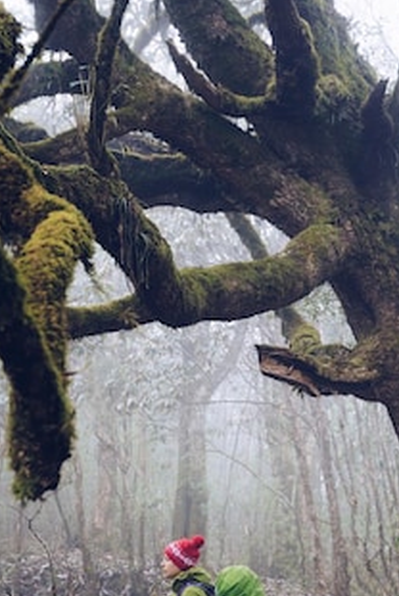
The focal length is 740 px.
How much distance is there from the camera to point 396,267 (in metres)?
6.18

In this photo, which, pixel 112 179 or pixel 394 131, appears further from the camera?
pixel 394 131

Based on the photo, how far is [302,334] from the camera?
6484mm

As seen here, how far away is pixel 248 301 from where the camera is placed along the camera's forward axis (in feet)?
17.3

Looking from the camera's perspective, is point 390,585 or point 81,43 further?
point 390,585

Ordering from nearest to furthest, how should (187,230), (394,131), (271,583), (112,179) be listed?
(112,179) → (394,131) → (271,583) → (187,230)

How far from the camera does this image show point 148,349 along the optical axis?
60.6 ft

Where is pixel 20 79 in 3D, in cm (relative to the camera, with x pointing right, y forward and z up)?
(-45, 196, 55)

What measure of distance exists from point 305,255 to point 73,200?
206 cm

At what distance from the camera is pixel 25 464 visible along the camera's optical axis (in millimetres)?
2038

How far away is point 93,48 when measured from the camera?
252 inches

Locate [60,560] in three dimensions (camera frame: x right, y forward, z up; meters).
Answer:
(-3.09, 16.14, -5.83)

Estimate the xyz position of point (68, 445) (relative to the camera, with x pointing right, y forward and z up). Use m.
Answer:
(-0.37, 2.06, -0.41)

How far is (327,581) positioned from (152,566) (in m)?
4.56

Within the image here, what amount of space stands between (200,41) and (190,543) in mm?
4420

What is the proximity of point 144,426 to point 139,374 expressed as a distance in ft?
6.26

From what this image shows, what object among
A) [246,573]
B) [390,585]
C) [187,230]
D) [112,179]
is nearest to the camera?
[112,179]

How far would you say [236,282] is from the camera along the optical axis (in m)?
5.21

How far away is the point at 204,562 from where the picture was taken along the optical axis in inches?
685

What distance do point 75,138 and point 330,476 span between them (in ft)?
31.7

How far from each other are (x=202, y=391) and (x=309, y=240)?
15.8 metres

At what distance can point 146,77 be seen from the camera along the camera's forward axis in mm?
6191

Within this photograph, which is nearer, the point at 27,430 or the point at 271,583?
the point at 27,430
